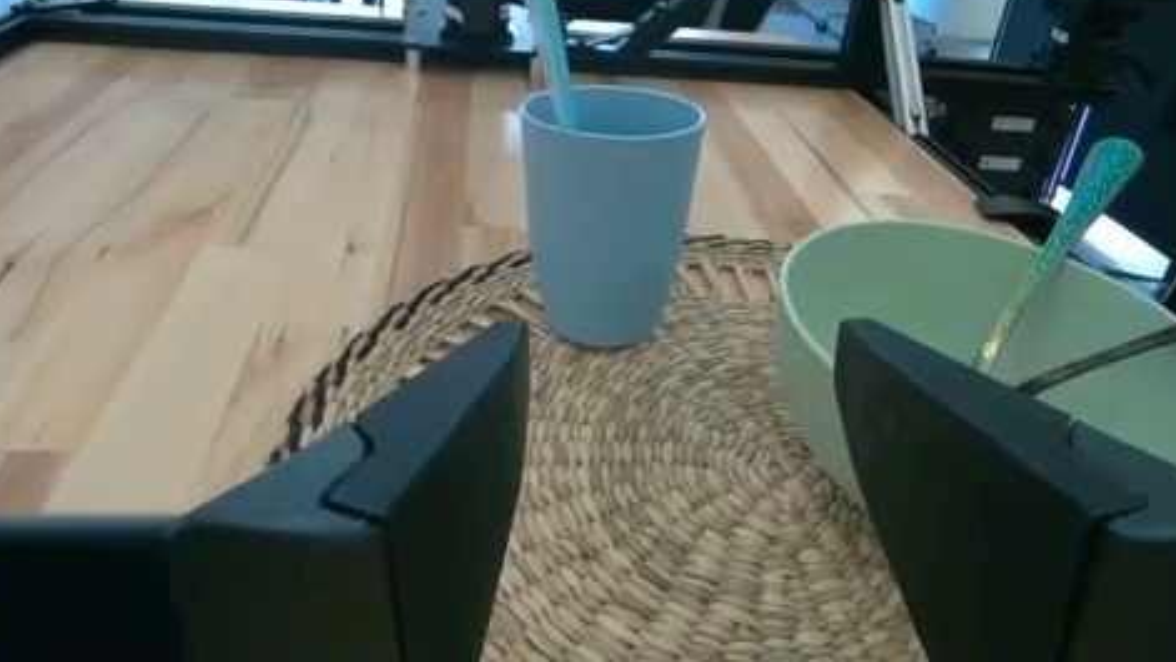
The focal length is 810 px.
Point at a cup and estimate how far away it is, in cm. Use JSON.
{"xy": [612, 171], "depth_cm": 31.7}
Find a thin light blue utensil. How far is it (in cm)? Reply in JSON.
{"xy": [1112, 163], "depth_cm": 33.7}
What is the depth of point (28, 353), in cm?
32.8
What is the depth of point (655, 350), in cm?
37.0
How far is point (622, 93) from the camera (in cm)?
36.3
